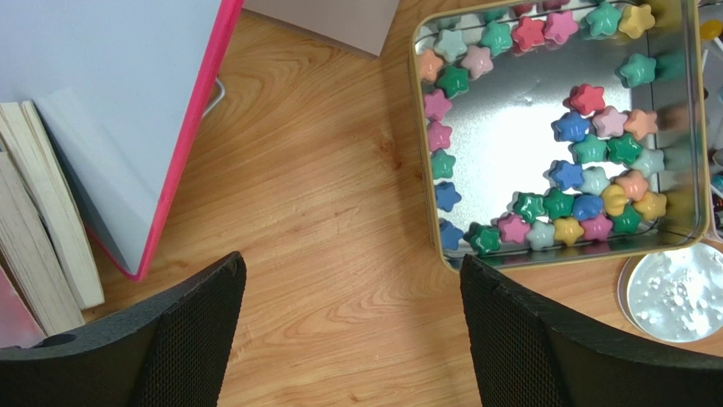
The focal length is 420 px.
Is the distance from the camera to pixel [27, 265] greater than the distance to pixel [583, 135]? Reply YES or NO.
NO
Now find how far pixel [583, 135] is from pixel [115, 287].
42.2 centimetres
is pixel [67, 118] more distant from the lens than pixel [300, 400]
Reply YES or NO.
NO
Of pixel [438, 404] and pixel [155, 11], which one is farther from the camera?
Pixel [438, 404]
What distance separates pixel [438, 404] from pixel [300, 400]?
12.6 centimetres
